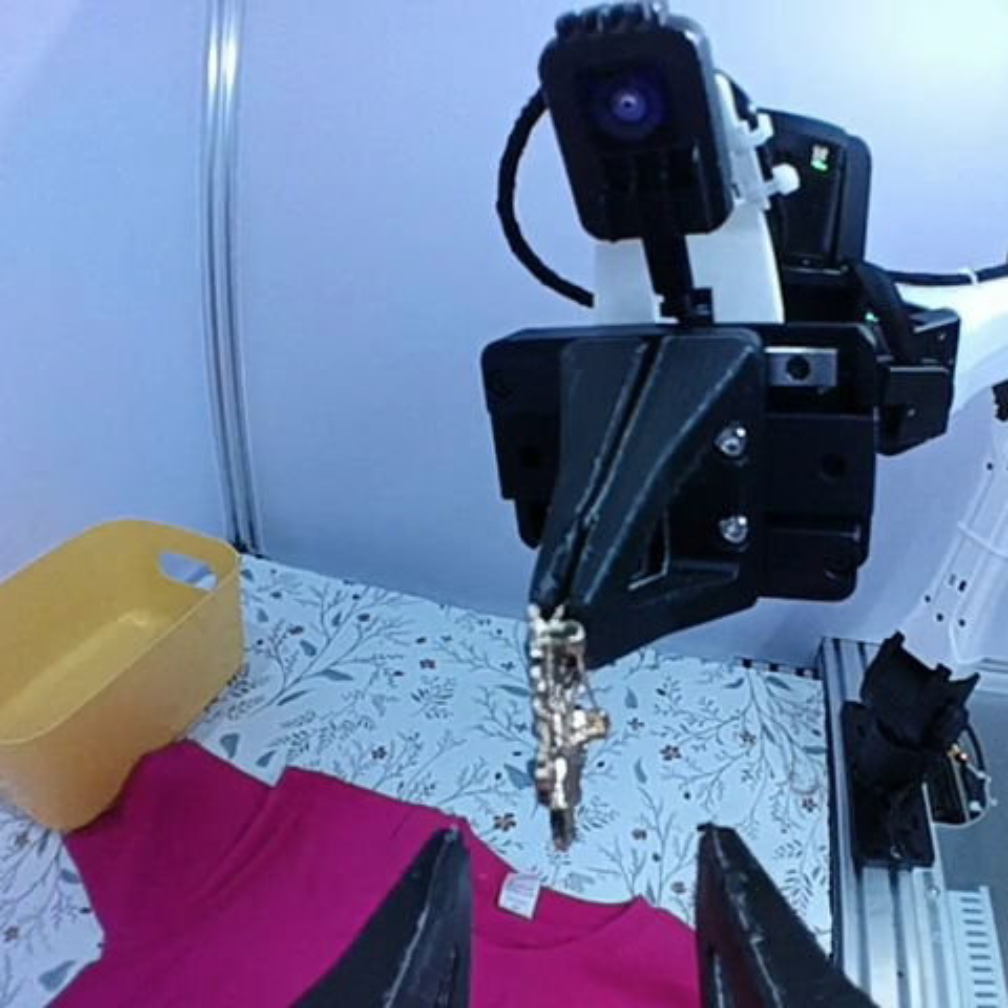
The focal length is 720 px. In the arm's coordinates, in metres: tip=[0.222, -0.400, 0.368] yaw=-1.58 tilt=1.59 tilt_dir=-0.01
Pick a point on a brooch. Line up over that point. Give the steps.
Brooch: pixel (563, 725)
Going straight down, the gripper lands: below the picture
Gap right in the picture ≈ -0.004 m
Gap up in the picture ≈ 0.020 m
Picture right, in the arm's axes = (cos(yaw), sin(yaw)) = (cos(-1.58), sin(-1.58)) = (-0.009, -1.000)
Picture up, in the arm's axes = (-sin(yaw), cos(yaw)) = (1.000, -0.009)
Move = gap right × picture right + gap up × picture up = -0.004 × (-0.009, -1.000) + 0.020 × (1.000, -0.009) = (0.020, 0.004) m
New position = tip + move = (0.222, -0.400) + (0.020, 0.004) = (0.242, -0.396) m
Distance to move = √(0.020² + 0.004²) = 0.02040 m
Lined up before moving (within 0.02 m)? 0.02040 ≥ 0.02, so no
